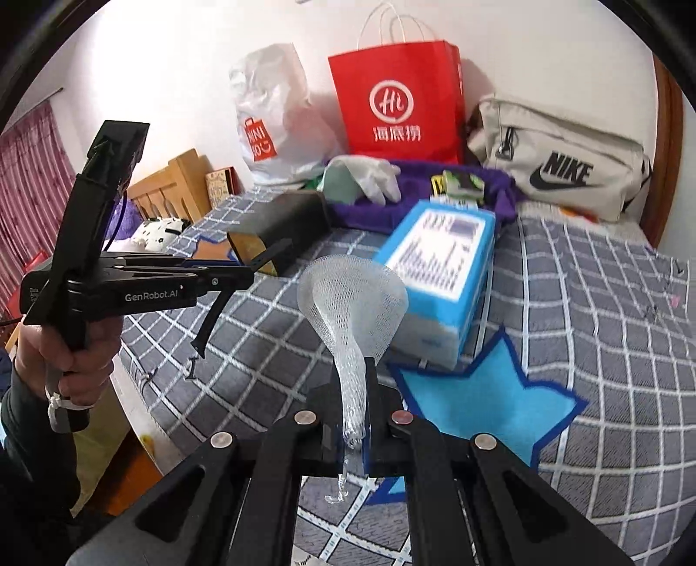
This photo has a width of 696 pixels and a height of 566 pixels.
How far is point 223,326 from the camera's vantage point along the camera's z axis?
0.273 meters

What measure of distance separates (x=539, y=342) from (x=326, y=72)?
0.687m

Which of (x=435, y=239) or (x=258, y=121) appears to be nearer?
(x=435, y=239)

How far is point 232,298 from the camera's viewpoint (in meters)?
0.307

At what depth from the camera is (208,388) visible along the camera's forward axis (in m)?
0.219

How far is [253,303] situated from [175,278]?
176 millimetres

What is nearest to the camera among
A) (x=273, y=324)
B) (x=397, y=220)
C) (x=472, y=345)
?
(x=472, y=345)

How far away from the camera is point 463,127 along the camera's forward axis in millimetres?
413

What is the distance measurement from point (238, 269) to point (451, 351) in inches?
6.73

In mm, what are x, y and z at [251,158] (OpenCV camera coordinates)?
(-241, -325, 538)

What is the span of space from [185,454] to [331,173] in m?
0.391

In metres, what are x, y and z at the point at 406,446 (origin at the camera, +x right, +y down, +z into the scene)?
(0.015, 0.044, 0.069)

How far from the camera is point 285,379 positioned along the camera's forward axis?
0.216 m

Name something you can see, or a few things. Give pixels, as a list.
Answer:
- foam net sleeve (352,296)

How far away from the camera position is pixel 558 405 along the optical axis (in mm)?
141

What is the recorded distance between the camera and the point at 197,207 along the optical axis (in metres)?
0.908

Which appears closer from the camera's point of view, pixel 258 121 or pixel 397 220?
pixel 397 220

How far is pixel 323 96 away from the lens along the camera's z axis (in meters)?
0.529
